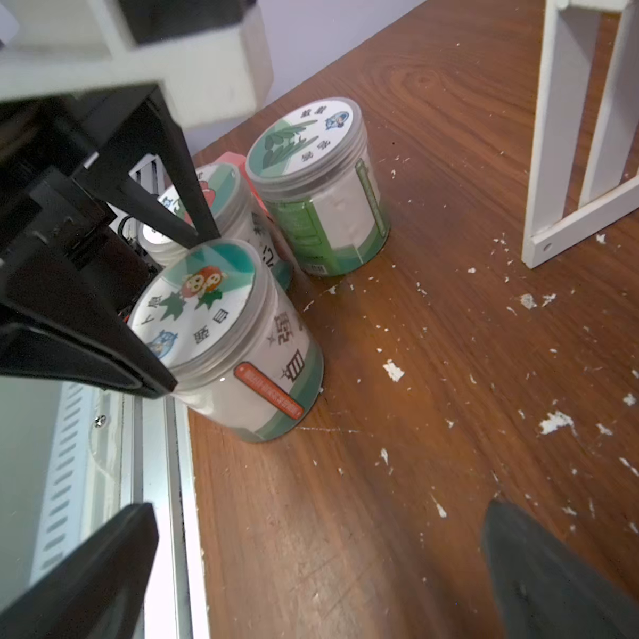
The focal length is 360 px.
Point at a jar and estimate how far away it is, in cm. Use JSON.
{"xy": [215, 318], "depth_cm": 17.4}
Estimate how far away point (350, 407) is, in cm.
22.1
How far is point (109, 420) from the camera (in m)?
0.312
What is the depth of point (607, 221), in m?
0.213
